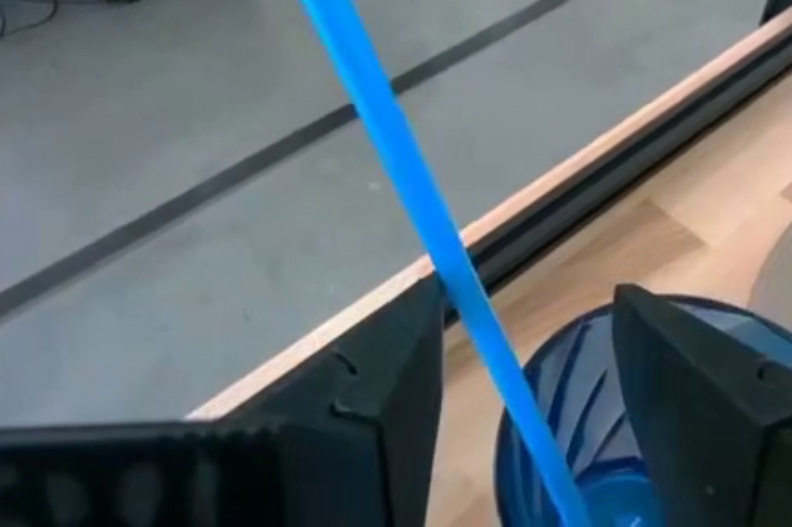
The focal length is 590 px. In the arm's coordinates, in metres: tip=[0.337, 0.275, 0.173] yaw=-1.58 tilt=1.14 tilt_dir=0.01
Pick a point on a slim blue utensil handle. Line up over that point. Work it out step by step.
Slim blue utensil handle: pixel (376, 101)
Where the gripper would land: (534, 425)
Offset right in the picture ≈ -0.022 m
Offset up in the picture ≈ 0.004 m
Picture right, in the arm's axes = (cos(yaw), sin(yaw)) = (cos(-1.58), sin(-1.58)) = (-0.009, -1.000)
Picture up, in the arm's axes = (-sin(yaw), cos(yaw)) = (1.000, -0.009)
Move = offset right · picture right + offset up · picture up = -0.022 · (-0.009, -1.000) + 0.004 · (1.000, -0.009) = (0.004, 0.022) m
Goal = tip + move = (0.337, 0.275) + (0.004, 0.022) = (0.341, 0.297) m
Distance to move = √(0.004² + 0.022²) = 0.022 m
Already lined up (within 0.02 m)? 0.022 ≥ 0.02, so no
